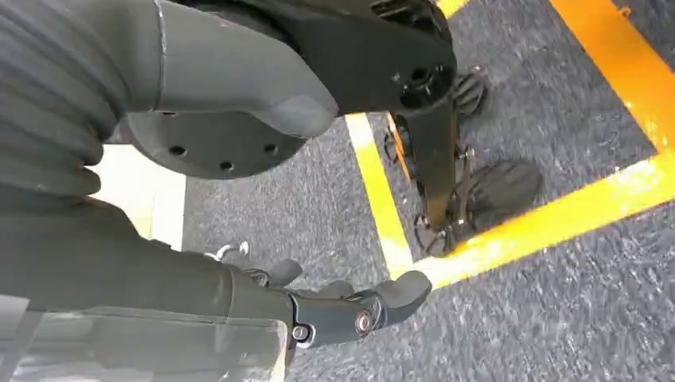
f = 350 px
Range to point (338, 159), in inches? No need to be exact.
41 in
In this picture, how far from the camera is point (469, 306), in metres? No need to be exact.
0.67 m
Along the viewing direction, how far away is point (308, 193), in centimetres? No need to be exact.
109 cm
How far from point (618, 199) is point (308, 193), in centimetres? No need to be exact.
77 cm
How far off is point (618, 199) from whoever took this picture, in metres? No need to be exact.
0.55 m
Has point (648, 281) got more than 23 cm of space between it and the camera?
yep
